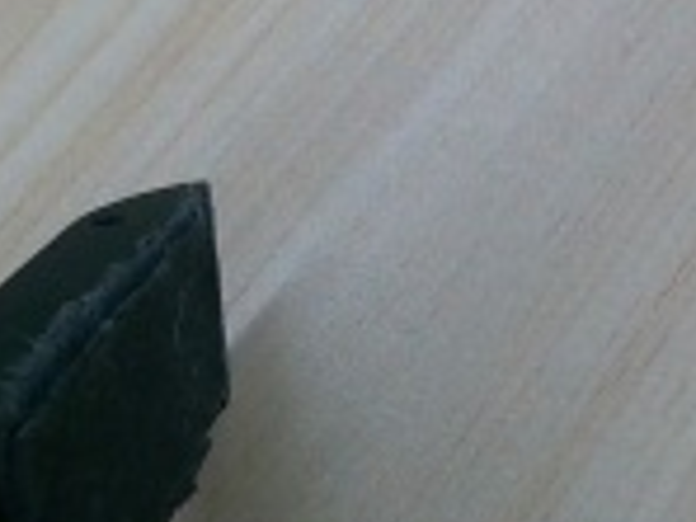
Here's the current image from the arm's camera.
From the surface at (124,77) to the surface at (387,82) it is 3.1 cm.
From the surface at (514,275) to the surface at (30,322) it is 5.4 cm.
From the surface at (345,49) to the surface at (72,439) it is 6.8 cm.
